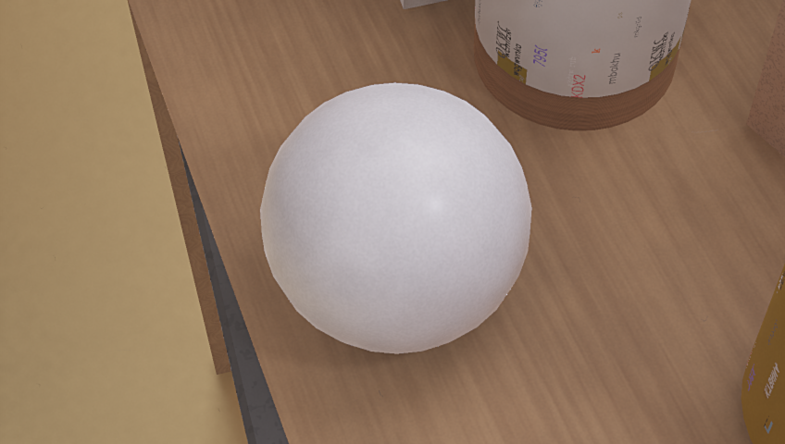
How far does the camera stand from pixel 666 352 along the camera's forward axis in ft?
1.214

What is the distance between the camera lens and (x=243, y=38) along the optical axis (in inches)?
17.12

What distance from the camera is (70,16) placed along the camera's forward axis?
1571mm

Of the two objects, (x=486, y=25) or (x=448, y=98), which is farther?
(x=486, y=25)

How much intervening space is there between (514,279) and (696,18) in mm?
133

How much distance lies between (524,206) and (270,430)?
0.085 m

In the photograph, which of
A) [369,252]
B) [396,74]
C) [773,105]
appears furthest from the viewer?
[396,74]

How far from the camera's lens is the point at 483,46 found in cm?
41.1

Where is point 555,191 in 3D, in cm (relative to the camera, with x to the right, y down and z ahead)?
(4.6, -0.8, 40.0)

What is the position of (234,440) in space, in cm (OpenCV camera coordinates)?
(-14.0, 19.4, 127.2)

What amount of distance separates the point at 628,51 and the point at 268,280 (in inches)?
4.52

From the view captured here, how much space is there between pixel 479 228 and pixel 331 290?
3.7cm

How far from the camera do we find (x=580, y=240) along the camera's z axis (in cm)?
39.1

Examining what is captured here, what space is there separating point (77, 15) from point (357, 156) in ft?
4.291

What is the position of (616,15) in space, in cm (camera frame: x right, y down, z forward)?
(5.8, -5.4, 37.3)

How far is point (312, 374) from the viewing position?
0.368 metres

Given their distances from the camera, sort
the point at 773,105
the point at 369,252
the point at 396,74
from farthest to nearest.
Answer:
the point at 396,74
the point at 773,105
the point at 369,252

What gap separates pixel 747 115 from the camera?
0.415 m

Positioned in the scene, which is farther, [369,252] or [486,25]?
[486,25]

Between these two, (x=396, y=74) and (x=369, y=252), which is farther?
(x=396, y=74)

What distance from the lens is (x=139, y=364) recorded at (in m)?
1.318

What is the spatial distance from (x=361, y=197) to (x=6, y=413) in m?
1.042

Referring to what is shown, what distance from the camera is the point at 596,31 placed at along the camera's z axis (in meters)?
0.378
